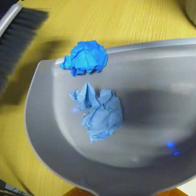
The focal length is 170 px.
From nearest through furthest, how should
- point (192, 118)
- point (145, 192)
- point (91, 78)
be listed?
1. point (145, 192)
2. point (192, 118)
3. point (91, 78)

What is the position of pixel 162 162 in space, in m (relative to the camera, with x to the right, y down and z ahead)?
(0.050, 0.059, 0.118)

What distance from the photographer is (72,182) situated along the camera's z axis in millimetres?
103

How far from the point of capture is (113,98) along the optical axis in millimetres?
152

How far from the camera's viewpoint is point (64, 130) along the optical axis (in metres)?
0.16

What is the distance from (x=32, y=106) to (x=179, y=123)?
13.2 centimetres

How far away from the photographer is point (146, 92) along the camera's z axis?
144 mm

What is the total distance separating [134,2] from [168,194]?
30.3 cm

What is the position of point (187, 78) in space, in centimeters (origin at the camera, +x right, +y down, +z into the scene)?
(8.0, -2.1, 13.4)

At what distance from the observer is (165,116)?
0.435 ft

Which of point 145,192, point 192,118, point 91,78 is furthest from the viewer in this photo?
point 91,78

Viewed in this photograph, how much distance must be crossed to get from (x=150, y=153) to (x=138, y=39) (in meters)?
0.17

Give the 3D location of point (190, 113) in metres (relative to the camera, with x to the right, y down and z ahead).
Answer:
(0.078, 0.015, 0.125)

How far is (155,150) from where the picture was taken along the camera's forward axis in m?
0.13

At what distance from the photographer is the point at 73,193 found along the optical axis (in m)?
0.10

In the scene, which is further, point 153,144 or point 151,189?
point 153,144

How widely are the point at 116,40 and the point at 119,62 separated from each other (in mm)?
82

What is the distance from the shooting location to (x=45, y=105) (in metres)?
0.16

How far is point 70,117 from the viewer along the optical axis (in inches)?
6.36

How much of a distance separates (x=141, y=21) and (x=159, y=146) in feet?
0.66

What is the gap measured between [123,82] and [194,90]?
0.07 metres

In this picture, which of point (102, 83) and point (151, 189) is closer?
point (151, 189)

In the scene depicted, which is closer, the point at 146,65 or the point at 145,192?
the point at 145,192
